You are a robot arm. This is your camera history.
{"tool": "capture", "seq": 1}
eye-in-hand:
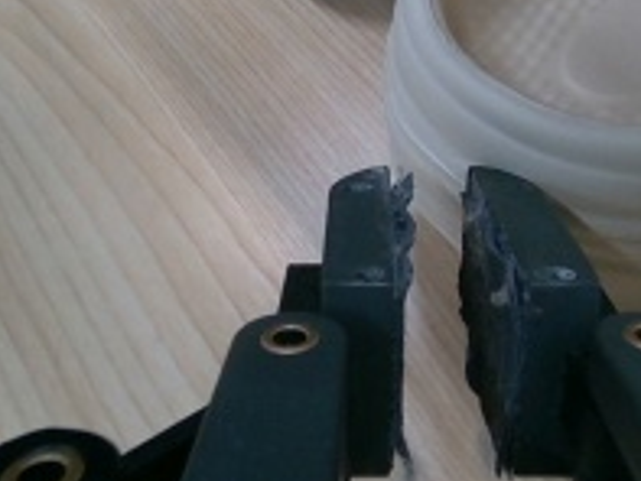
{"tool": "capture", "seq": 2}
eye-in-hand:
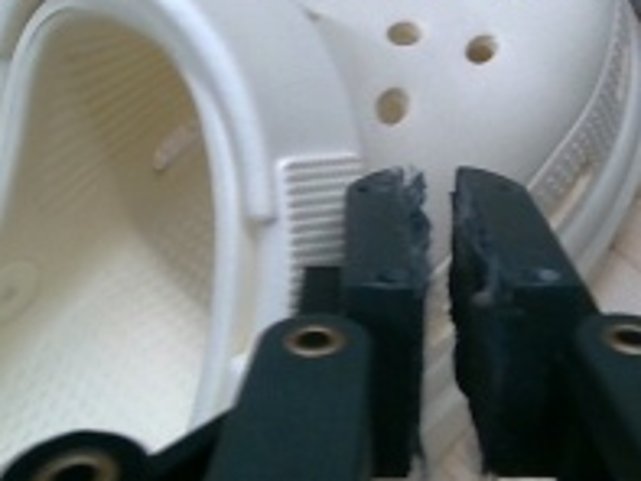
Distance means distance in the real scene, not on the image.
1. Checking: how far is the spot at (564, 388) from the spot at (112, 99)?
4.4 in
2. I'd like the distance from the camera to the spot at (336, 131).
3.9 in
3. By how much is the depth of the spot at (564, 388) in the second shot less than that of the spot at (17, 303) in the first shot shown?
3.9 in
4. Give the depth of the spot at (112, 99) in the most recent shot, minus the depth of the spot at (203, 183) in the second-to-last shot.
-1.3 in
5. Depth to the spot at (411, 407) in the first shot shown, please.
5.6 in
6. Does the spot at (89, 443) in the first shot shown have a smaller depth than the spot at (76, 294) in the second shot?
yes
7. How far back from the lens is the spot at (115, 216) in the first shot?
7.1 in
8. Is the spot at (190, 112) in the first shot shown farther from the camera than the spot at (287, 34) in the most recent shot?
yes
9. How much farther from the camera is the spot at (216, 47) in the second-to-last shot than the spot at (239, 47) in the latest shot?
4.5 in
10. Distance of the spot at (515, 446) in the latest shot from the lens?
3.1 in
